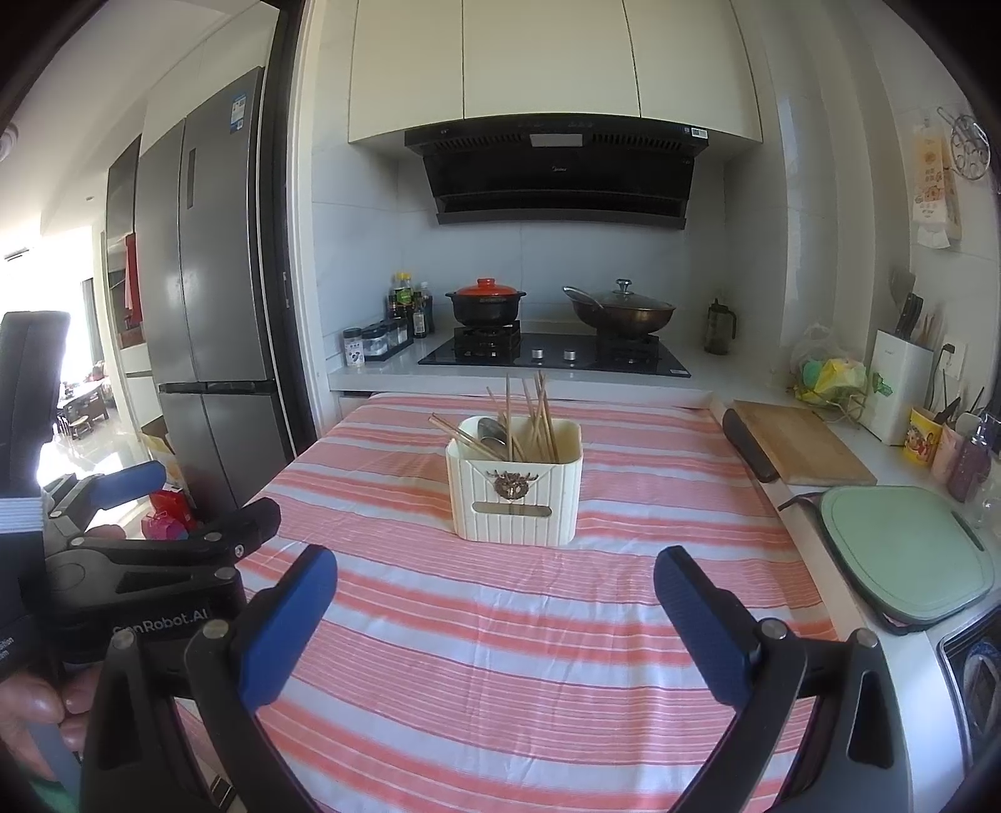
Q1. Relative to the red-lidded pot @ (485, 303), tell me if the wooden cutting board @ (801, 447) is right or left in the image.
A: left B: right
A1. B

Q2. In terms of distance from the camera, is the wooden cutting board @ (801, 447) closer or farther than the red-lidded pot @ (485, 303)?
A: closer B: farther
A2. A

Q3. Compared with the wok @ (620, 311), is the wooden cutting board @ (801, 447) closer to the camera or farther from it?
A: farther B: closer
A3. B

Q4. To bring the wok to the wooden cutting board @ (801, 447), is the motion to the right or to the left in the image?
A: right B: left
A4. A

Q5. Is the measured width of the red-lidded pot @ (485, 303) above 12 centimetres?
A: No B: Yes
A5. B

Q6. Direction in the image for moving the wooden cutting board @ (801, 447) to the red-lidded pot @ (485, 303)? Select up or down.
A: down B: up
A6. B

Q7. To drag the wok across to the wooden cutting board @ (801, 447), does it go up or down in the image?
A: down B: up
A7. A

